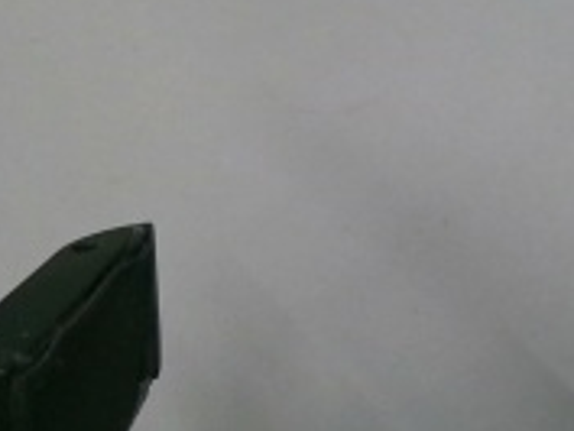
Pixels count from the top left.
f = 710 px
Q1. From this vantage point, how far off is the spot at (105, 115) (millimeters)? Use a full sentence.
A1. The distance between the camera and the spot at (105, 115) comes out to 174 millimeters.

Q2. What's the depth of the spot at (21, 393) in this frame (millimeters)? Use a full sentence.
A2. The spot at (21, 393) is at a depth of 63 millimeters.

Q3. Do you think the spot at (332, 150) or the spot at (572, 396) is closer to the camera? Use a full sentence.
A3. Between the spot at (332, 150) and the spot at (572, 396), the one closer to the camera is the spot at (572, 396).

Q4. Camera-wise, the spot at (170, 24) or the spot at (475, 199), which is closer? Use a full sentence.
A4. Between the spot at (170, 24) and the spot at (475, 199), the one closer to the camera is the spot at (475, 199).

